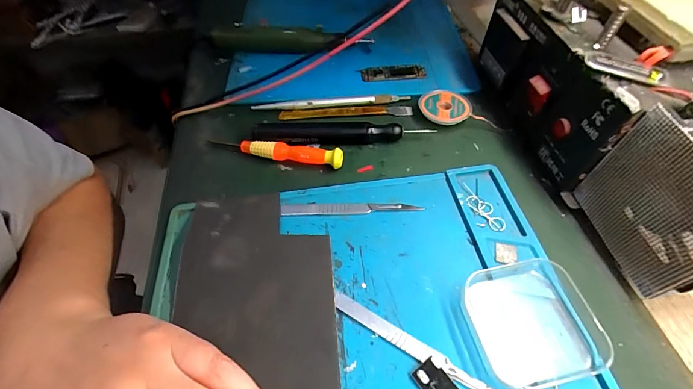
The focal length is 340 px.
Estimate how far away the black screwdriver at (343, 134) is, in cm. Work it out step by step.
Opposite edges: (251, 132), (435, 132)
True size parallel to the image plane ≈ 15.3 cm
Apparent size = 435 - 251 = 184 px
Distance from the camera = focal length × true size / apparent size = 340 × 15.3 / 184 = 28.3 cm
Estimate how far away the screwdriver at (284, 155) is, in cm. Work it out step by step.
Opposite edges: (209, 141), (343, 155)
True size parallel to the image plane ≈ 10.9 cm
Apparent size = √((343 - 209)² + (155 - 141)²) = 135 px
Distance from the camera = focal length × true size / apparent size = 340 × 10.9 / 135 = 27.5 cm
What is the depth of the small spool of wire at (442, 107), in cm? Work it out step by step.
Opposite edges: (418, 106), (472, 107)
True size parallel to the image plane ≈ 4.8 cm
Apparent size = √((472 - 418)² + (107 - 106)²) = 54 px
Distance from the camera = focal length × true size / apparent size = 340 × 4.8 / 54 = 30.2 cm
